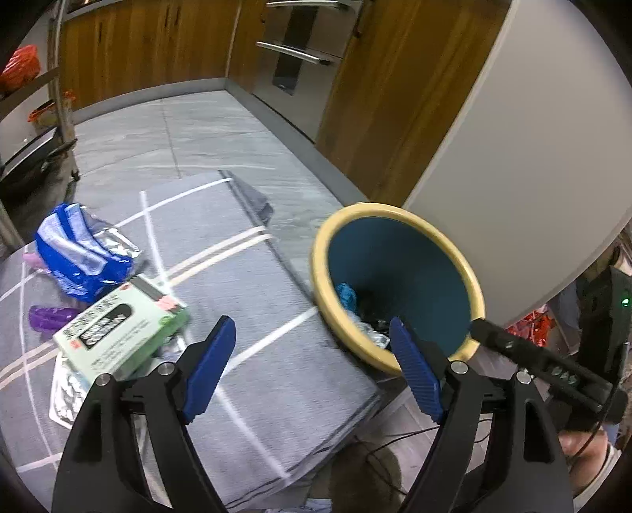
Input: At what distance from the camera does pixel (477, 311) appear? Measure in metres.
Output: That's 0.277 metres.
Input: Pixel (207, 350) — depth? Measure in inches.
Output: The camera is 3.3 inches from pixel (207, 350).
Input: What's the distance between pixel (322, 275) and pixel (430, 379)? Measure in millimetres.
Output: About 183 millimetres.
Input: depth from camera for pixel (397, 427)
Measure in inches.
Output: About 15.5 inches.
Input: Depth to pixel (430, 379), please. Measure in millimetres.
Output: I'd estimate 70 millimetres.
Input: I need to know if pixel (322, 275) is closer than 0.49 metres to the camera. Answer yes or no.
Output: Yes
